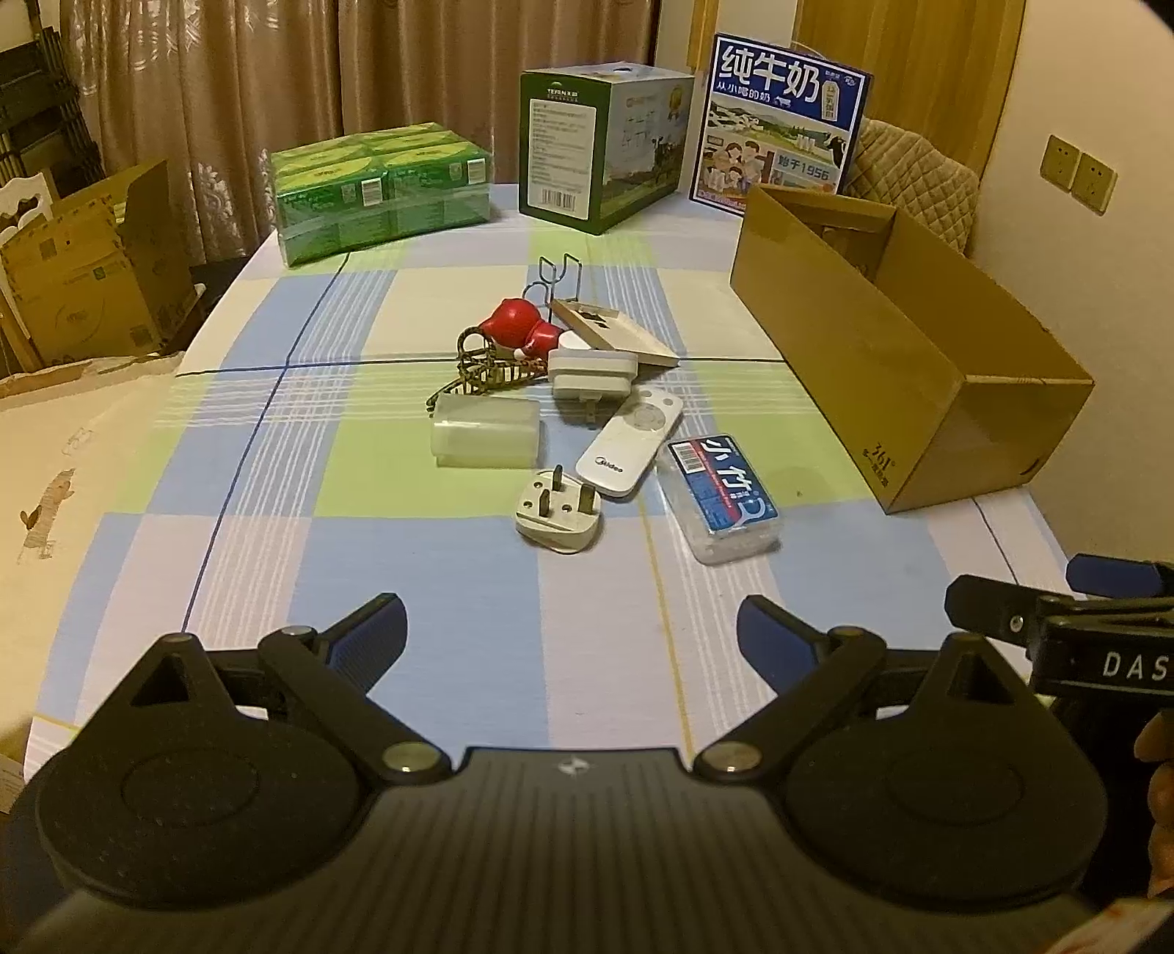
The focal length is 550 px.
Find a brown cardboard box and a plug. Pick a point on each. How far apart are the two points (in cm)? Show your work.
Brown cardboard box: at (939, 382), depth ≈ 29.1 cm
Plug: at (556, 514), depth ≈ 32.4 cm
Offset in the image plane ≈ 25.7 cm
Depth offset = 32.4 − 29.1 = 3.3 cm
Total distance = √(offset in the image plane² + depth offset²) = √(25.7² + 3.3²) = 25.9 cm
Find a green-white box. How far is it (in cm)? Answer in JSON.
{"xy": [601, 150], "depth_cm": 56.0}
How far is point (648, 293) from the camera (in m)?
0.554
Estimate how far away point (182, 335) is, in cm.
105.5
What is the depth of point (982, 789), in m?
0.043
